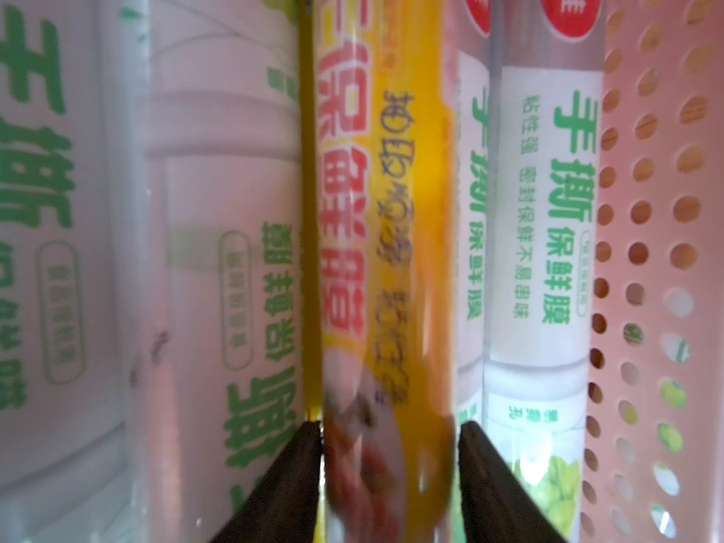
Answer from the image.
How far off is the pink basket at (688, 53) from the hand's fingertips, in centimetres? 15.1 cm
What is the Euclidean distance from the gripper fingertips to the yellow plastic wrap roll at (384, 46), in centimetres? 9.9 cm
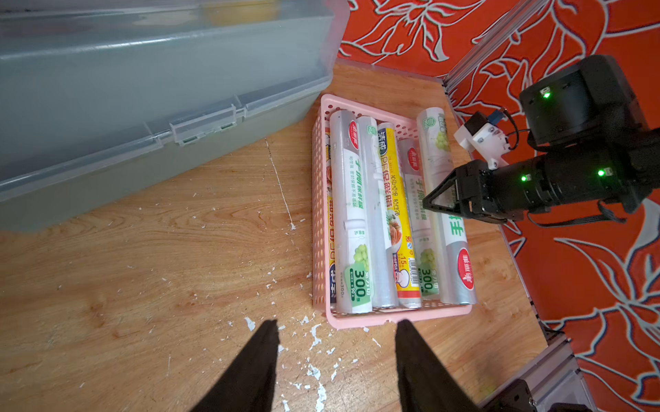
How far off is the pink basket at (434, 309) from the hand's fingertips, in centimetres? 30.8 cm
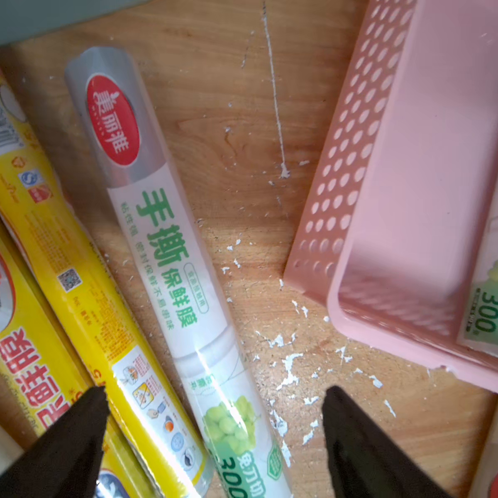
How far off is the pink basket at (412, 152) from the hand's fingertips, in centimetres? 27.3 cm
